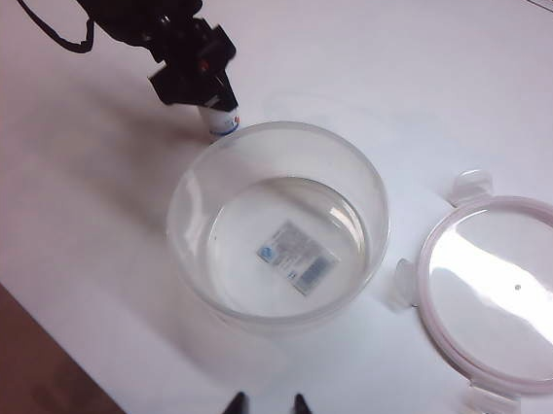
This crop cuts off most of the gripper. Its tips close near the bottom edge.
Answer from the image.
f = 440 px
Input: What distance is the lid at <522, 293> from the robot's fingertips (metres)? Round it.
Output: 0.30
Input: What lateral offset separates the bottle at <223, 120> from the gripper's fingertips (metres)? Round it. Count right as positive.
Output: -0.07
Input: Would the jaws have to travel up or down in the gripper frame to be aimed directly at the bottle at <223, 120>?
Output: down
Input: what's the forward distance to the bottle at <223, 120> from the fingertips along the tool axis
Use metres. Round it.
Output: 0.31
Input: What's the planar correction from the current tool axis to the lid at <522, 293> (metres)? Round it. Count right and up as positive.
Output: [0.17, -0.15]
